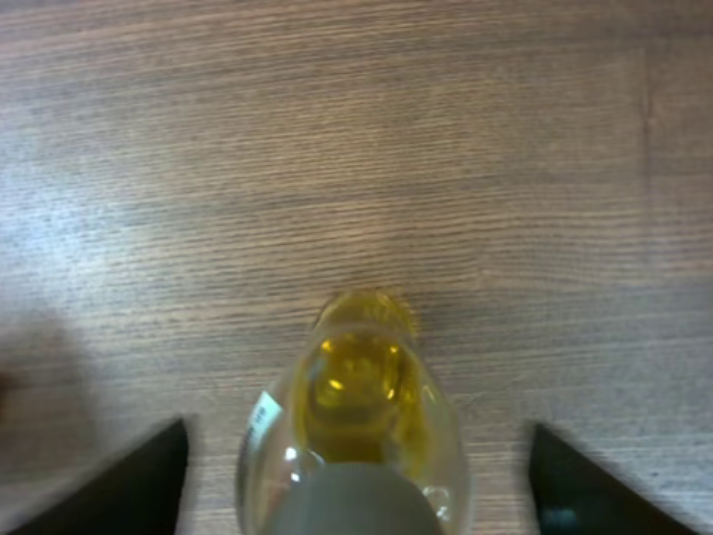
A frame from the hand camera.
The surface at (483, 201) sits 21 cm from the camera.
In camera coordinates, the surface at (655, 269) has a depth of 21 cm.
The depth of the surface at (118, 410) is 22 cm.
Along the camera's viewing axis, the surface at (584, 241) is 21 cm out.
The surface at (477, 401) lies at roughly 22 cm from the camera.
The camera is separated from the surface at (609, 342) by 21 cm.
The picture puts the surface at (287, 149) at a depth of 21 cm.
